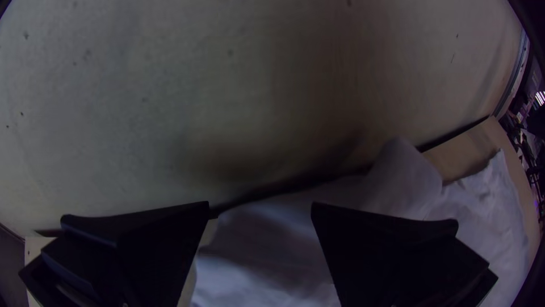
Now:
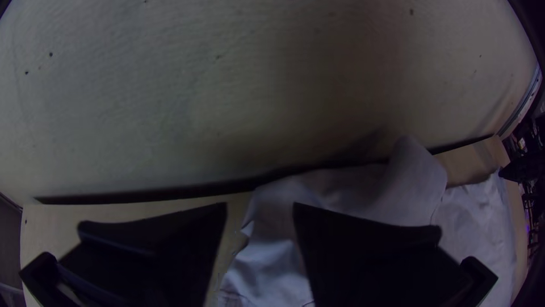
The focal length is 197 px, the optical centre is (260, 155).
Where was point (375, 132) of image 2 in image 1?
[342, 142]
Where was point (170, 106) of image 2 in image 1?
[119, 149]
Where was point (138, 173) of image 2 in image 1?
[115, 207]
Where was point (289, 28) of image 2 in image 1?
[199, 58]
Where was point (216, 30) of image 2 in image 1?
[134, 79]
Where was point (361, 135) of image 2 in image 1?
[325, 148]
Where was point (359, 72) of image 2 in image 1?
[298, 84]
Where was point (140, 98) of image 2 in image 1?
[95, 144]
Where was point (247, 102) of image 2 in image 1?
[185, 137]
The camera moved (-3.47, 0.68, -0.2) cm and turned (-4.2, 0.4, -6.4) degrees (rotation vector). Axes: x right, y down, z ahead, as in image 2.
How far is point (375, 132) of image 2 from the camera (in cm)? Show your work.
Same point in image 1: (342, 142)
Lens distortion: too large to triangulate
Estimated depth ~ 15.3 cm
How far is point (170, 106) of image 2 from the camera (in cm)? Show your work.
Same point in image 1: (119, 149)
Lens distortion: too large to triangulate
Estimated depth ~ 9.7 cm
